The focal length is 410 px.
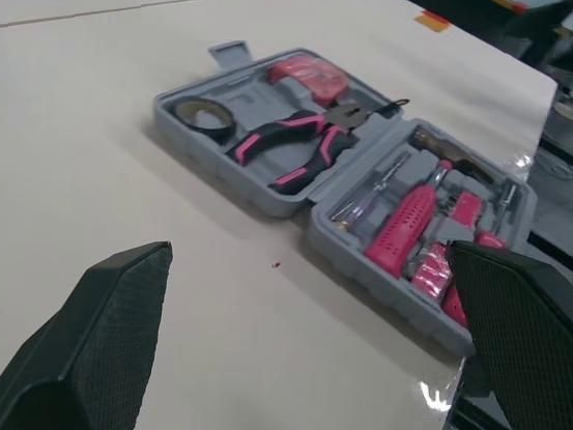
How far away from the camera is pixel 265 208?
0.771 feet

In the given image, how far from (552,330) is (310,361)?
5.29 inches

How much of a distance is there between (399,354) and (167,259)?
0.146 m

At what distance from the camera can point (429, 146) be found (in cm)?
34.3

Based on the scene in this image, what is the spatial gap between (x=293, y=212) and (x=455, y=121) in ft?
0.891

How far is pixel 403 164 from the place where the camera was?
308 mm

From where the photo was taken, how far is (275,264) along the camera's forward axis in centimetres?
21.9

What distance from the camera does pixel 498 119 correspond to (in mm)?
474

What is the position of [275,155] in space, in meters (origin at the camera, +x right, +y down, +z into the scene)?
(-0.007, -0.039, 0.269)

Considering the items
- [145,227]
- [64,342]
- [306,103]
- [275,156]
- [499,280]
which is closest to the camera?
[64,342]

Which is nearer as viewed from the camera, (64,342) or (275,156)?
(64,342)

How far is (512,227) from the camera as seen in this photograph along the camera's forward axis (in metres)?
0.297

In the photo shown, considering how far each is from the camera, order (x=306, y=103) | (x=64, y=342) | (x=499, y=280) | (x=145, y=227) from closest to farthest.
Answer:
1. (x=64, y=342)
2. (x=499, y=280)
3. (x=145, y=227)
4. (x=306, y=103)

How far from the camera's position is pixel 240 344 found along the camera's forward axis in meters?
0.181

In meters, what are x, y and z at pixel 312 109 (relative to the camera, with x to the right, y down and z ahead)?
(0.021, -0.084, 0.325)

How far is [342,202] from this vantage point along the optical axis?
24.7cm

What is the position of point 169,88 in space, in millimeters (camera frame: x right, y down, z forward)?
(-88, -96, 306)

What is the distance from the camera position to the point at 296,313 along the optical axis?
202 millimetres

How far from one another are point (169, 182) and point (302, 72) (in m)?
0.172

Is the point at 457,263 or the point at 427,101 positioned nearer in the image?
the point at 457,263

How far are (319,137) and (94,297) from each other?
0.251m

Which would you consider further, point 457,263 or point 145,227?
point 145,227

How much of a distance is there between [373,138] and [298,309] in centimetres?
16.5
